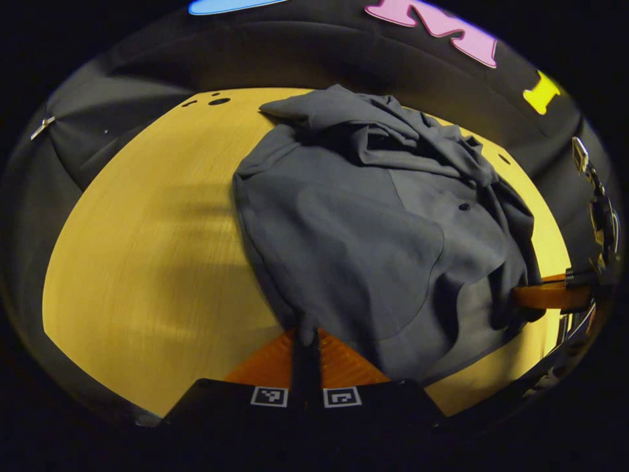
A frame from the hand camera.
### When you look at this picture and think about how far things are from the camera, which would you say is nearer, the surface at <382, 212> or the surface at <328, 149>? Tell me briefly.
The surface at <382, 212>, it seems.

### When you look at this picture and think about how far things are from the camera, which would you say is nearer, the surface at <186, 166> or the surface at <168, 273>? Tell me briefly.
The surface at <168, 273>, it seems.

### When you look at this picture and think about how far things are from the camera, which would you say is nearer, the surface at <417, 370> or the surface at <130, 234>? Tell me briefly.
The surface at <417, 370>, it seems.

### Could you estimate how far the surface at <143, 328> is from the camera, in inches? Answer in a sentence.
The camera is 4.7 inches from the surface at <143, 328>.

### Now find how far the surface at <328, 149> is from the surface at <143, 328>. I need it in inches. Tell me briefly.
approx 12.2 inches

### Kindly provide the distance between the surface at <130, 234> and the surface at <382, 212>. I need it in inches. Tell me briefly.
Roughly 10.6 inches.

